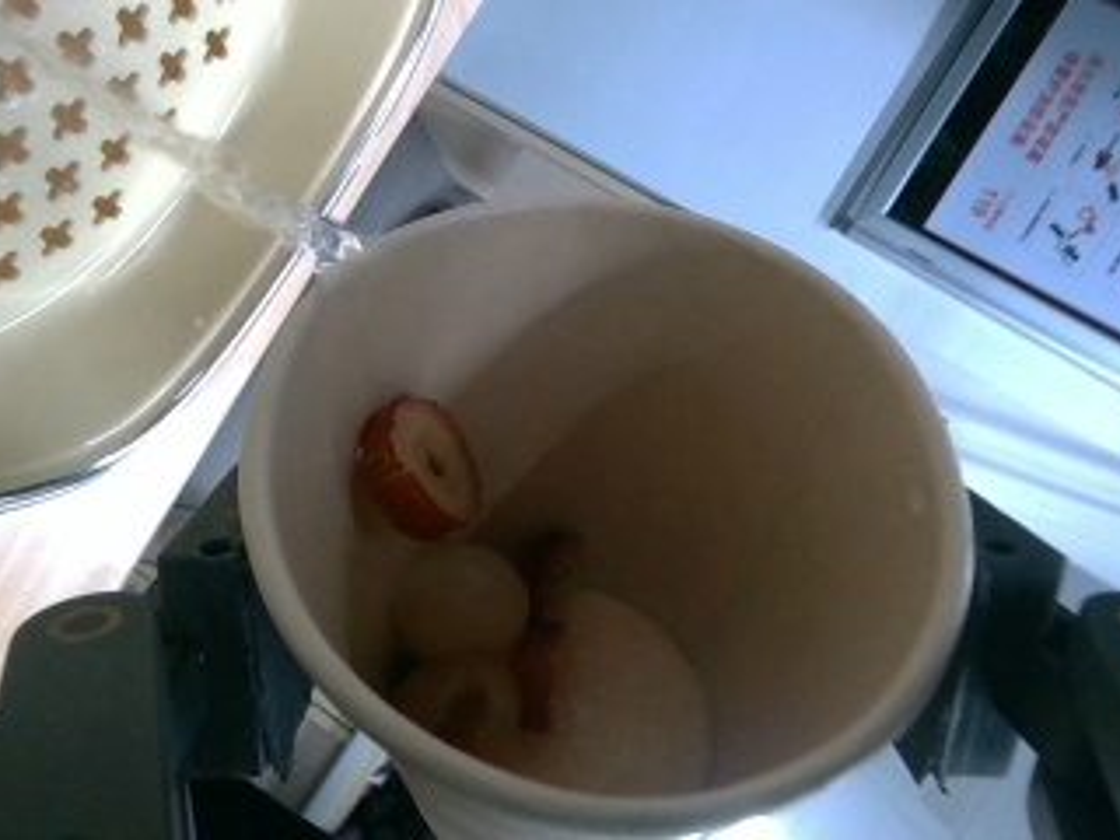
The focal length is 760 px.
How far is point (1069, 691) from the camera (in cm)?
6.5
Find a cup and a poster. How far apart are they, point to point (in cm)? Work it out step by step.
Cup: at (638, 351), depth ~ 11.4 cm
Poster: at (1097, 194), depth ~ 127.9 cm
Difference across the image ~ 105.1 cm
Depth difference = 127.9 - 11.4 = 116.5 cm
Total distance = sqrt(difference across the image**2 + depth difference**2) = sqrt(105.1**2 + 116.5**2) = 156.9 cm
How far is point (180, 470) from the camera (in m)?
0.441
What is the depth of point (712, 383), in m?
0.108
